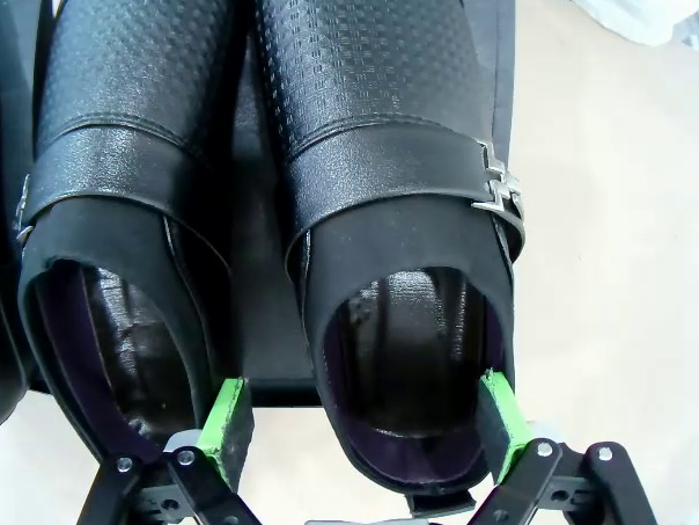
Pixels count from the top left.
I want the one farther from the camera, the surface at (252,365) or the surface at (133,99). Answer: Between the surface at (252,365) and the surface at (133,99), the one lying at greater depth is the surface at (252,365).
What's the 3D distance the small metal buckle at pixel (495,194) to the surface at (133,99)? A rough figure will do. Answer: The small metal buckle at pixel (495,194) and the surface at (133,99) sit about 11 centimetres from each other.
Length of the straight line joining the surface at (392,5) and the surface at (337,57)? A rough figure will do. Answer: From the surface at (392,5) to the surface at (337,57) it is 3 centimetres.
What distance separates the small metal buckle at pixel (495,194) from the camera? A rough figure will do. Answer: In this image, the depth of the small metal buckle at pixel (495,194) is roughly 11 centimetres.
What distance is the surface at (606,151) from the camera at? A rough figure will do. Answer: The range from the camera to the surface at (606,151) is 29 centimetres.
